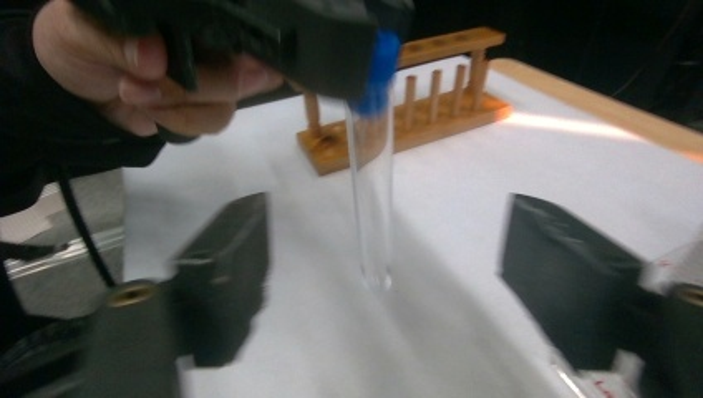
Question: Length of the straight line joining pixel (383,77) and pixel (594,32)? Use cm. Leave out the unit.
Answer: 151.9

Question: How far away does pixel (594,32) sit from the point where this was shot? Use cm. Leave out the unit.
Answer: 124.1

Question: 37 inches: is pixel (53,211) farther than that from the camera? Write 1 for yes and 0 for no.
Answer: 1

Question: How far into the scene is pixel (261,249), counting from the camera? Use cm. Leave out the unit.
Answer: 8.5

